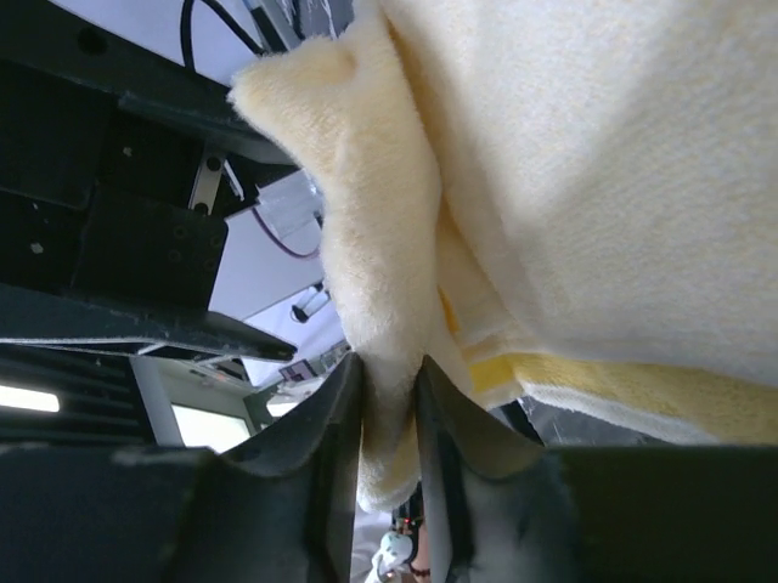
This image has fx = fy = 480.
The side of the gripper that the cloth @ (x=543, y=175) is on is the right.
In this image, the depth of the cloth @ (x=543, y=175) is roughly 8.6 centimetres.
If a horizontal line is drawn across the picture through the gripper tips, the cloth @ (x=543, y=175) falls above it.
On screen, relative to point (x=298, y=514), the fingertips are higher.
